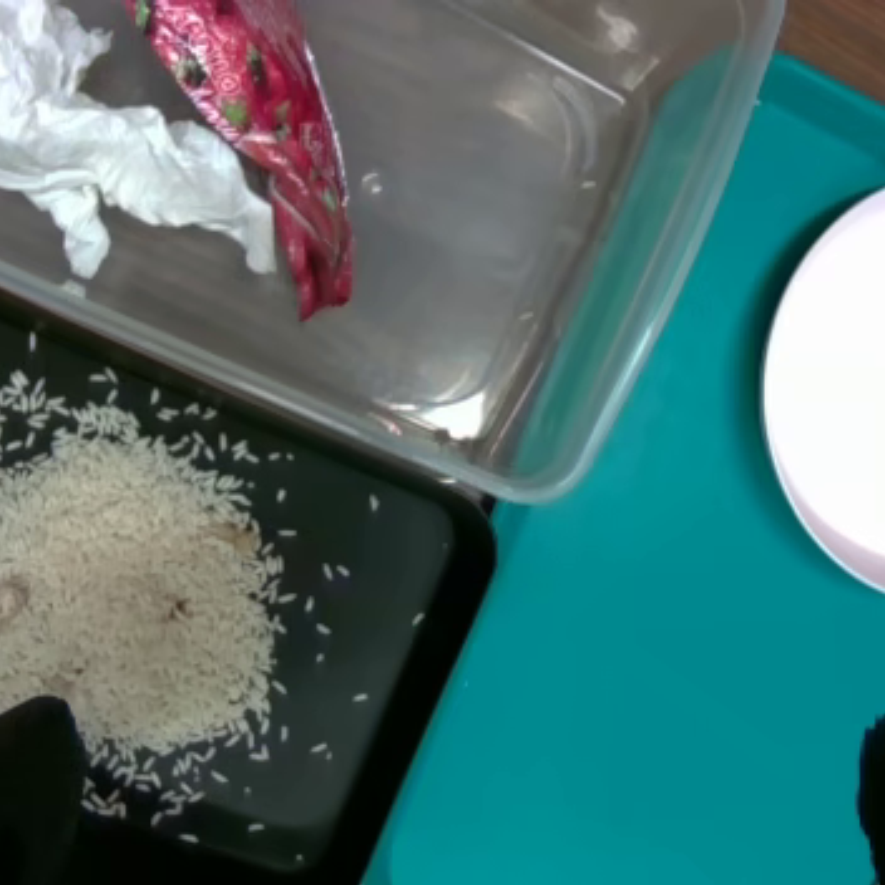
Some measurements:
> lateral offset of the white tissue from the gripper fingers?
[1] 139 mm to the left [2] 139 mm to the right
1
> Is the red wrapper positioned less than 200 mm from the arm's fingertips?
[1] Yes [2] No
2
